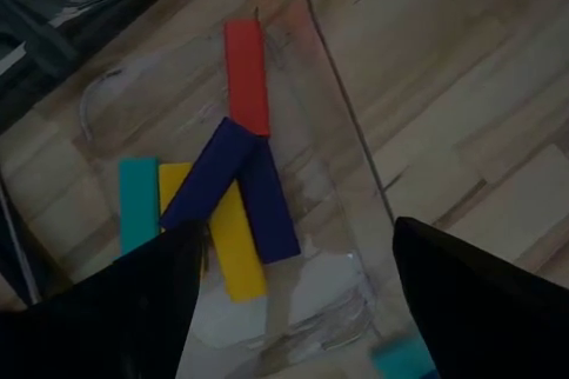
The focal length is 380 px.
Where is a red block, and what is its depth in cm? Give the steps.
Location: (246, 53)
Endpoints: (228, 79), (265, 77)
Apparent size = √((265 - 228)² + (79 - 77)²) = 37 px
Actual size ≈ 2.3 cm
Depth = focal length · actual size / apparent size = 380 · 2.3 / 37 = 23.6 cm
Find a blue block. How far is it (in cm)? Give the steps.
Location: (209, 179)
Endpoints: (191, 169), (225, 191)
Apparent size = √((225 - 191)² + (191 - 169)²) = 40 px
Actual size ≈ 2.4 cm
Depth = focal length · actual size / apparent size = 380 · 2.4 / 40 = 22.8 cm
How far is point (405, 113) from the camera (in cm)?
25.5
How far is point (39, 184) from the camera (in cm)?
26.0
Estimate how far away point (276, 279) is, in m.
0.252
